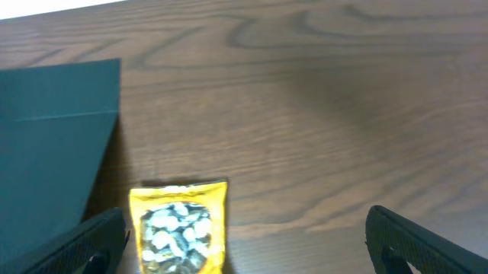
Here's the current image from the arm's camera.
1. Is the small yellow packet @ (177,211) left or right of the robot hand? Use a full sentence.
Measured against the claw, the small yellow packet @ (177,211) lies left.
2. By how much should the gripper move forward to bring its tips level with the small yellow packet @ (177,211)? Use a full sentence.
In the pointing direction, the distance still to close between the jaws and the small yellow packet @ (177,211) is 13.9 cm.
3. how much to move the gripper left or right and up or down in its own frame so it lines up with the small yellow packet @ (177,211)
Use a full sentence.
It's 7.2 cm left and 11.7 cm down in the gripper's frame.
